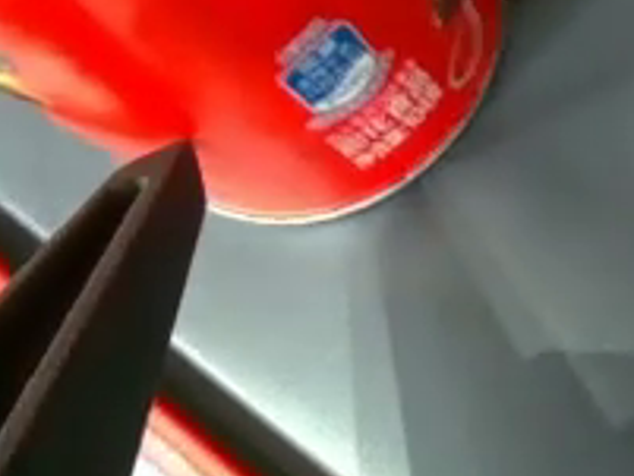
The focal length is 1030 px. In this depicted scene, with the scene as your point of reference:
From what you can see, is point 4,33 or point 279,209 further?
point 279,209

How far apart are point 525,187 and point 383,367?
0.036m

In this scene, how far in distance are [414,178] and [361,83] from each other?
0.031 meters

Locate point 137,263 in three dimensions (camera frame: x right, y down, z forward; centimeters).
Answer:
(-1.7, 0.3, 11.0)

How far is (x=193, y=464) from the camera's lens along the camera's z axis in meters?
0.177

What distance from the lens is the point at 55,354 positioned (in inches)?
3.65

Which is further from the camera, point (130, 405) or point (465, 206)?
point (465, 206)

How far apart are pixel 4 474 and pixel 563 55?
107 mm

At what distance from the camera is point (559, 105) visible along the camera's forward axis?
15.7cm

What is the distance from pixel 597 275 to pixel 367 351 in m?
0.039

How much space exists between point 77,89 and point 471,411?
7.3 centimetres

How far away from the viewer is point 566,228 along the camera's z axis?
15.3 centimetres

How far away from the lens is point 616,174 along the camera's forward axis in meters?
0.151

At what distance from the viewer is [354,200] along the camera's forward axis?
0.166 metres

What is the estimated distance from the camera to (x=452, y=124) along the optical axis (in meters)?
0.163

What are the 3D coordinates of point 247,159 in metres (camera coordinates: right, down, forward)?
(-0.009, -0.011, 0.148)

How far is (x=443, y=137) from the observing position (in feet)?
0.533

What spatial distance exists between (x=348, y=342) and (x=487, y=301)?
0.078 feet

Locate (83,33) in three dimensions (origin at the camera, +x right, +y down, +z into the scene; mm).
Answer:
(-24, -21, 113)

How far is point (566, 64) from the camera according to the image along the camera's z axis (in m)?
0.157

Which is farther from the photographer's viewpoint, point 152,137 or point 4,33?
point 152,137
